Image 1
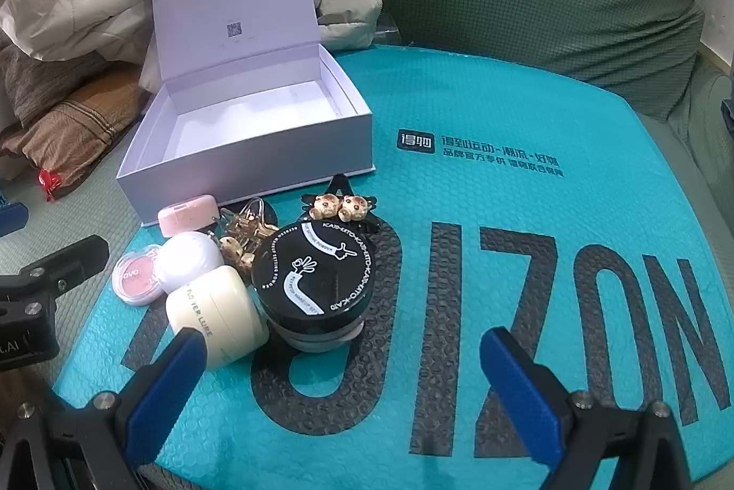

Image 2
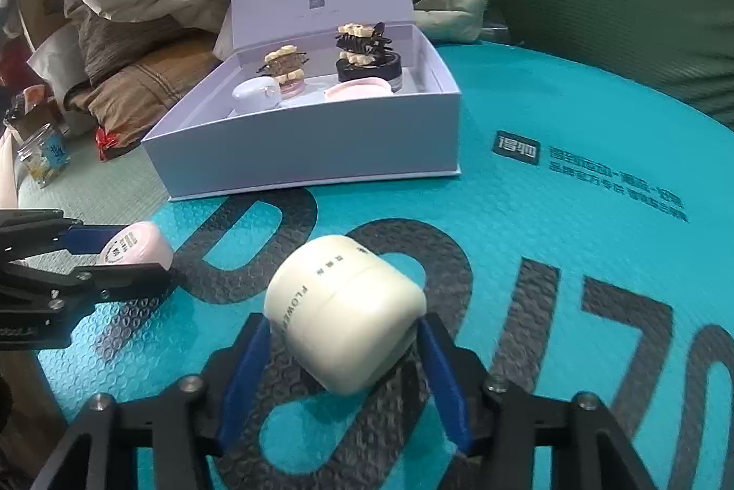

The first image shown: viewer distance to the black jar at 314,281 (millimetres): 166
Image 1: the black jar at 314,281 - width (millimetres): 64
